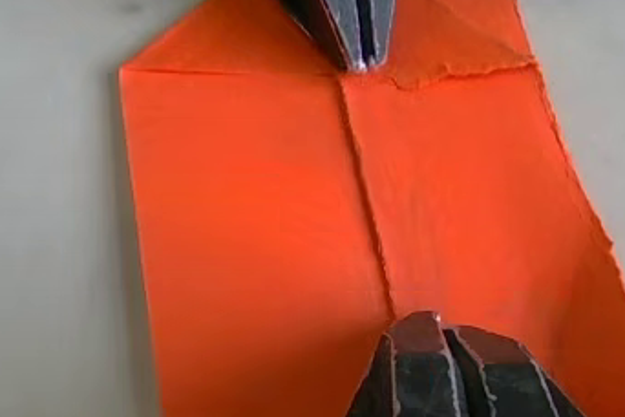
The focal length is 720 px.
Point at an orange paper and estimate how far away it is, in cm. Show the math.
Position in the image: (317, 205)
Edges: (142, 266), (560, 138)
Apparent span = √((560 − 142)² + (266 − 138)²) = 437 px
Actual span ≈ 7.1 cm
Depth = focal length × actual span / apparent span = 720 × 7.1 / 437 = 11.7 cm
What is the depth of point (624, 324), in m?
0.112
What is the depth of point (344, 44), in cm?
11.7
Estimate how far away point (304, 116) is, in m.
0.118
